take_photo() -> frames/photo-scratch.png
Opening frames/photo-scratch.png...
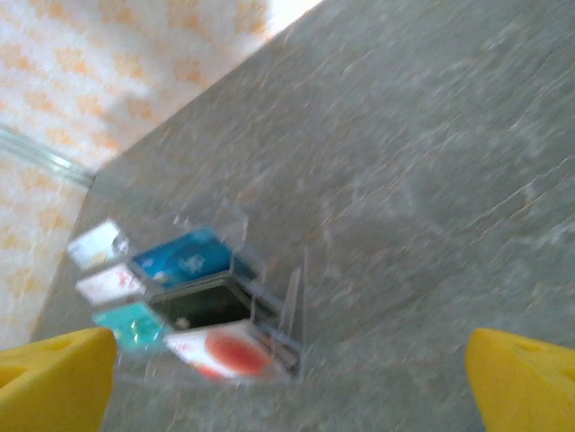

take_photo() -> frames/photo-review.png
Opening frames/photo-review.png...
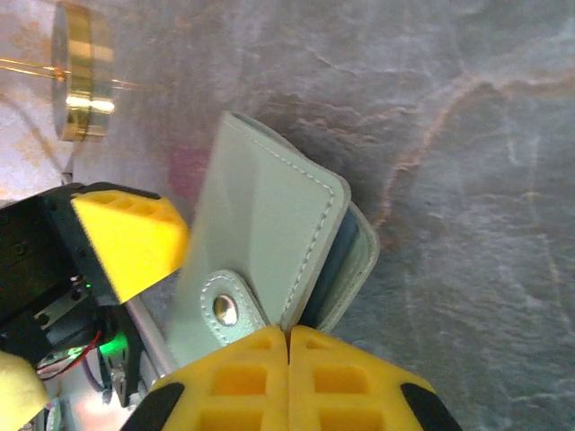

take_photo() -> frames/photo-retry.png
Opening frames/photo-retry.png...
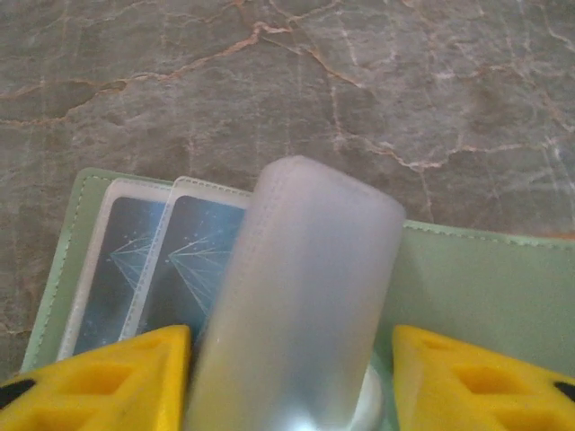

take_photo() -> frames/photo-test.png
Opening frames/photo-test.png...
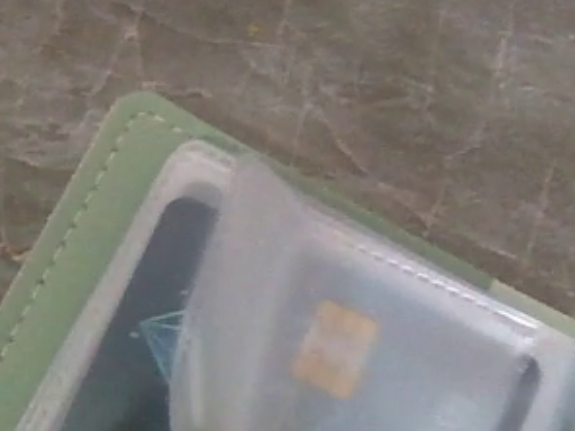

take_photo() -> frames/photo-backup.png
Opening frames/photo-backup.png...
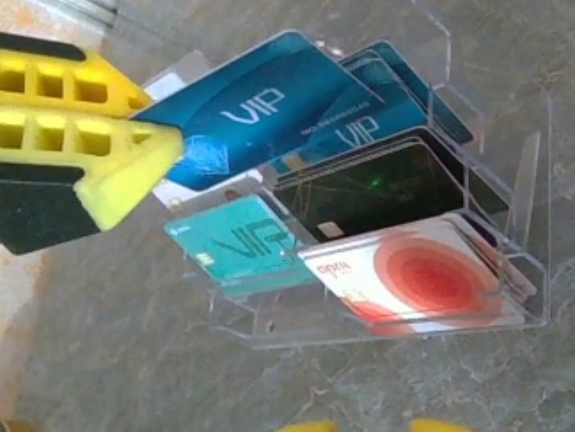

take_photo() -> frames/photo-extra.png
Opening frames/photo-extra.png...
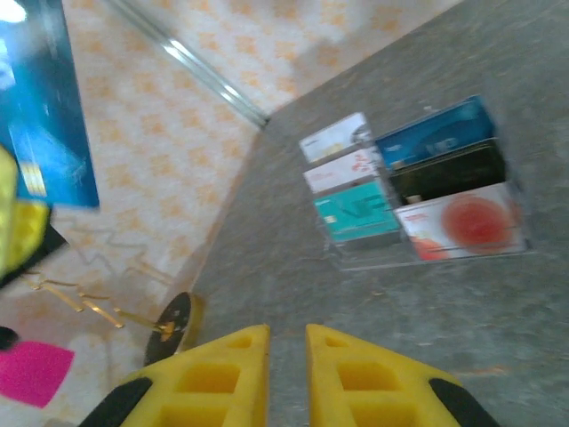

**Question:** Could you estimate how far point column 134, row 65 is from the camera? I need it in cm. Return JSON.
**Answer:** {"answer_cm": 76.4}

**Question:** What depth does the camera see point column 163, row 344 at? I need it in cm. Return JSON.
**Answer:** {"answer_cm": 61.0}

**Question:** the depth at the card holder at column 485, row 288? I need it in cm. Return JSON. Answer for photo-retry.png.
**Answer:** {"answer_cm": 9.7}

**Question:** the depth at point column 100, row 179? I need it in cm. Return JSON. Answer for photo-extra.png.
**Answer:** {"answer_cm": 70.1}

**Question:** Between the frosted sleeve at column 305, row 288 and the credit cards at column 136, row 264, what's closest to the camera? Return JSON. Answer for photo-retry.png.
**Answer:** {"answer": "frosted sleeve"}

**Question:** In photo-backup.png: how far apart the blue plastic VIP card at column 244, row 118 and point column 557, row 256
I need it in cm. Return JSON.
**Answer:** {"answer_cm": 13.4}

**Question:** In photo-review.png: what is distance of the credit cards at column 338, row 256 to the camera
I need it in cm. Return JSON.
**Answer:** {"answer_cm": 8.8}

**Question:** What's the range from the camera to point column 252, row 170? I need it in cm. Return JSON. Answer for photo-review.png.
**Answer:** {"answer_cm": 10.6}

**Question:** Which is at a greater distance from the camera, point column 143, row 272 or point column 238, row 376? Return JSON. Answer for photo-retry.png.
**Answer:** {"answer": "point column 143, row 272"}

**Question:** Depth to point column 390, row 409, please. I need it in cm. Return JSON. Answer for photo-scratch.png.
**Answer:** {"answer_cm": 19.5}

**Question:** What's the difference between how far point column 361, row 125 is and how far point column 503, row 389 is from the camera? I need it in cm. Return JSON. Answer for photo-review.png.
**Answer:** {"answer_cm": 2.6}

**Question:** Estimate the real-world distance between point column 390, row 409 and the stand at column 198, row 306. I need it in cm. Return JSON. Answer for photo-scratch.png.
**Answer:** {"answer_cm": 13.7}

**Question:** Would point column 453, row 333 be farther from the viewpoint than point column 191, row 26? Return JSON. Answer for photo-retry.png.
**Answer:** {"answer": false}

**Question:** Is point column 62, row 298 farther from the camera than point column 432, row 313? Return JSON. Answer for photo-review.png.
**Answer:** {"answer": true}

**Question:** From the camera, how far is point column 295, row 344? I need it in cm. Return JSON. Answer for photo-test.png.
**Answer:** {"answer_cm": 10.6}

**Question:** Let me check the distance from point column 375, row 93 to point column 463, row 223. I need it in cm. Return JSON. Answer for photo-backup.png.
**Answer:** {"answer_cm": 5.7}

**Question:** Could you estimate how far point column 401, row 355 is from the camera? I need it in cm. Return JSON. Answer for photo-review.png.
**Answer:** {"answer_cm": 9.1}

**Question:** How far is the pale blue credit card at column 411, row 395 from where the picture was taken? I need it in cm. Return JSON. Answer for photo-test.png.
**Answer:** {"answer_cm": 10.5}

